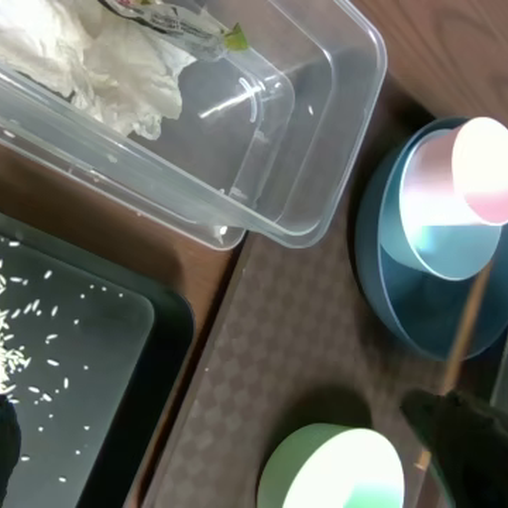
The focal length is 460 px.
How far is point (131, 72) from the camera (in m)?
0.247
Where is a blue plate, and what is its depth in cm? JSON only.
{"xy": [418, 301], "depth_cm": 40.7}
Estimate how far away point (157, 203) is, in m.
0.293
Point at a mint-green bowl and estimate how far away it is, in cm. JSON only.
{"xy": [333, 466], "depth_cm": 37.3}
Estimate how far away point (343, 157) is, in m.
0.244
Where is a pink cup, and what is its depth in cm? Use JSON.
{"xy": [464, 174], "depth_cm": 32.7}
